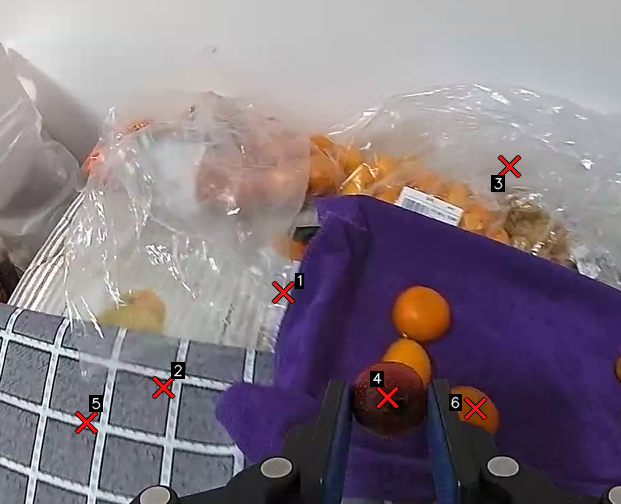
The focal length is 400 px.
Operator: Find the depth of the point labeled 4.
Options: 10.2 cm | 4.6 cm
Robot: 10.2 cm
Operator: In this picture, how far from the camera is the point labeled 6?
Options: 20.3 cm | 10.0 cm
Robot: 20.3 cm
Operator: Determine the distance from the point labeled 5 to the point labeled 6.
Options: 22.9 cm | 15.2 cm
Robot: 22.9 cm
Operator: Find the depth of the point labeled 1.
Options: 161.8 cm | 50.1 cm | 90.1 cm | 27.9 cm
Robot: 27.9 cm
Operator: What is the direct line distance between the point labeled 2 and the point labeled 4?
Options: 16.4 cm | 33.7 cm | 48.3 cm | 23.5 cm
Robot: 16.4 cm
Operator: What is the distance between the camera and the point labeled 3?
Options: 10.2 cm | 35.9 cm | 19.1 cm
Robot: 35.9 cm
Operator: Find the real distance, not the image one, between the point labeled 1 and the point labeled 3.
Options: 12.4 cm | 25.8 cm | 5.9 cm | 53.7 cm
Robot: 25.8 cm
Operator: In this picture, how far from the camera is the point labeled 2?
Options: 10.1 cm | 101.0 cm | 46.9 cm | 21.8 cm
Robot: 21.8 cm
